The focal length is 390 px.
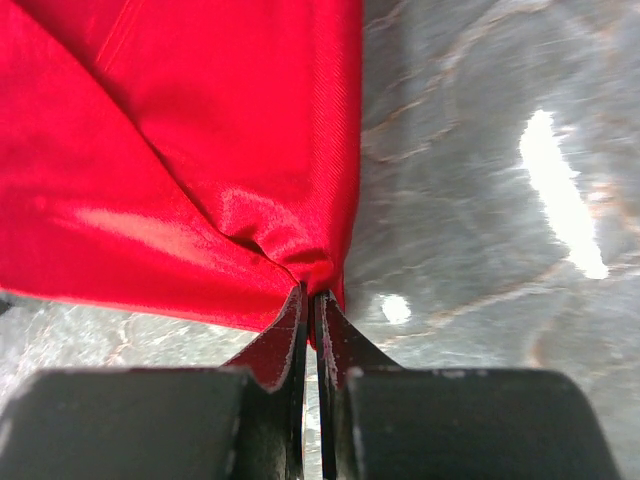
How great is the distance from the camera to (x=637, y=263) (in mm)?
117

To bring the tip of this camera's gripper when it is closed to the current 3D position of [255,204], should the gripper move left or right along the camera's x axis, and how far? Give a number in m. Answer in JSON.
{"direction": "left", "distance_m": 0.021}

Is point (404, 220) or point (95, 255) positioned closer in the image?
point (404, 220)

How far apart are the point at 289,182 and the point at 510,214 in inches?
2.90

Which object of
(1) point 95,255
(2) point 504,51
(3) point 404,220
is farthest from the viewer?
(1) point 95,255

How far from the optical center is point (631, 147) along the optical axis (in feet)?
0.350

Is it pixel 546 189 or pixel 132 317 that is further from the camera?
pixel 132 317

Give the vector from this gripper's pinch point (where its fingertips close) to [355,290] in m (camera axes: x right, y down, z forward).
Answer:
(0.017, -0.001, 0.005)

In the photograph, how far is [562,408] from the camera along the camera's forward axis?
0.105ft

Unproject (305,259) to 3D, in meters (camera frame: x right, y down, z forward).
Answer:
(-0.005, 0.007, 0.143)

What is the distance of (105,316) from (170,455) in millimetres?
218

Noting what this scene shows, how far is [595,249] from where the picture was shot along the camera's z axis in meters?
0.119

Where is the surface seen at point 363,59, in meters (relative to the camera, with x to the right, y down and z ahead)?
(0.014, -0.057, 0.122)

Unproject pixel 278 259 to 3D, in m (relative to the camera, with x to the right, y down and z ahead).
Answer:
(-0.015, 0.007, 0.146)

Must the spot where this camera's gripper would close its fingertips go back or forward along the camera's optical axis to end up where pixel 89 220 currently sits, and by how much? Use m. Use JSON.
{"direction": "forward", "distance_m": 0.030}

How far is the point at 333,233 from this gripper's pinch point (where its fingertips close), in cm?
2.8

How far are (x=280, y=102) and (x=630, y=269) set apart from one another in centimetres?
12.1

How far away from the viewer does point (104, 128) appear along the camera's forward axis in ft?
0.515

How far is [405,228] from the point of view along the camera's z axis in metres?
0.138

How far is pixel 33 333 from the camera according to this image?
9.90 inches

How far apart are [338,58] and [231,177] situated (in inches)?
2.23

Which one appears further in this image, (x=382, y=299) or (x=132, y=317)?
(x=132, y=317)

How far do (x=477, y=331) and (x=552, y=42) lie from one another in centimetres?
9.5

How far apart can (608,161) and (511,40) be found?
0.044 m

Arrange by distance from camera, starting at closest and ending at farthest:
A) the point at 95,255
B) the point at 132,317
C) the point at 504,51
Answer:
the point at 504,51, the point at 95,255, the point at 132,317

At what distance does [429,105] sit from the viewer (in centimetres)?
12.0

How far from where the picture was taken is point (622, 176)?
11.0 centimetres
